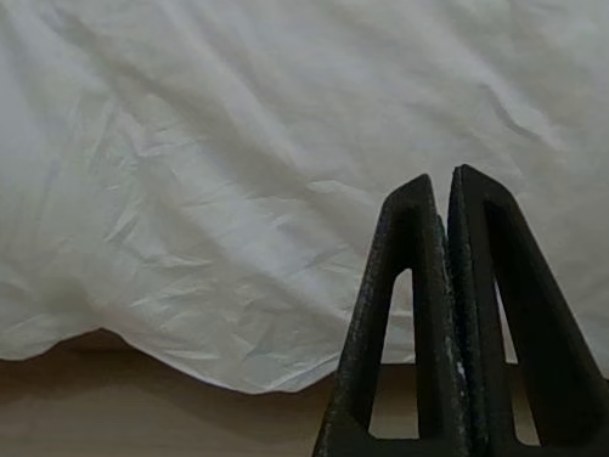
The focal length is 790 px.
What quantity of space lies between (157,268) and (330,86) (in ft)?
0.734

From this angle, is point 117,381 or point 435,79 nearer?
point 435,79

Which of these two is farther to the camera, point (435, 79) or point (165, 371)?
point (165, 371)

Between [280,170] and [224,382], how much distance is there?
22.6cm

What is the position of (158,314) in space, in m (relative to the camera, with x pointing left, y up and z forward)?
(0.124, -0.074, 0.705)

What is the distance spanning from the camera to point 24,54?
24.74 inches

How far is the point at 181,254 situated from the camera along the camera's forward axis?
66.3cm

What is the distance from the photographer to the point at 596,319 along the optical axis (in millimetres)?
611

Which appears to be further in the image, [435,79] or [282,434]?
[282,434]

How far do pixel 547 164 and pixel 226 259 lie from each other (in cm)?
26.0

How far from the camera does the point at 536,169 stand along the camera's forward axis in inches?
21.86

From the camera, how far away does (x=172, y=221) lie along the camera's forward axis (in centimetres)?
65.2

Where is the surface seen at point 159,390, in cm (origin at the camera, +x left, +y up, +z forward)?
(16.9, -19.3, 96.5)

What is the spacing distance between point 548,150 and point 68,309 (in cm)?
45.5

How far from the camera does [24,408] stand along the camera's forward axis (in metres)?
0.981

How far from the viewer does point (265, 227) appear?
630 millimetres

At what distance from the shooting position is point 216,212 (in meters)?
0.635

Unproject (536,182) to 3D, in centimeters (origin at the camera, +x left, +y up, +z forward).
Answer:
(-16.8, 3.3, 56.0)

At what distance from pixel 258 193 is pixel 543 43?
239 millimetres

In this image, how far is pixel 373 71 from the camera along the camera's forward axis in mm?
557

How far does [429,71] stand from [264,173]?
14.7cm
